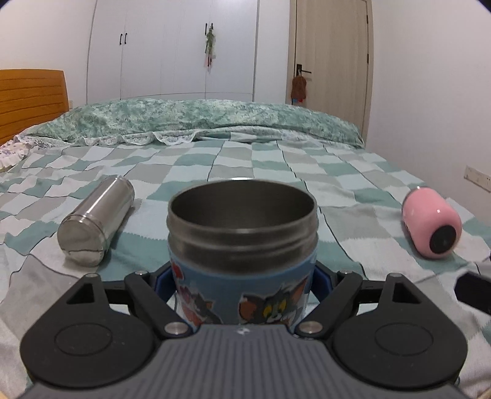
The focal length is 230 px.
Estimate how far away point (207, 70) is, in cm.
182.0
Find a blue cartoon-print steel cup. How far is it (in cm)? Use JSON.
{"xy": [242, 240], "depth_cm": 8.6}
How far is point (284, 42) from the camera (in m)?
1.73
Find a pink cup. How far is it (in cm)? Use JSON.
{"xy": [433, 225], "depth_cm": 22.3}
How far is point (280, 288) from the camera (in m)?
0.09
